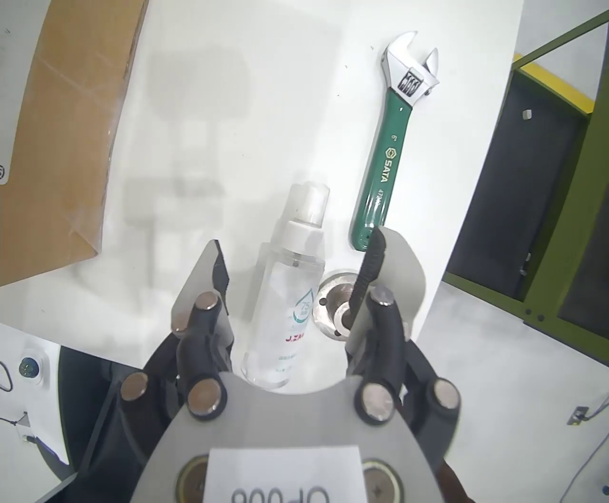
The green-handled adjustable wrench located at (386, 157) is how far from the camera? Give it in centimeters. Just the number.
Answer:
16
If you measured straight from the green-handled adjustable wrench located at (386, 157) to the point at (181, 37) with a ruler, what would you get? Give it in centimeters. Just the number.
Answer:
17
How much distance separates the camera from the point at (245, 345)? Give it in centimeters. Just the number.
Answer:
19
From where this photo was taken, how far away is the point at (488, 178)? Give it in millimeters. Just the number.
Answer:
643
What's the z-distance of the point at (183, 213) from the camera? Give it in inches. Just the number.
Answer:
7
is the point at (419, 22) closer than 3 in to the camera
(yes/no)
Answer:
no
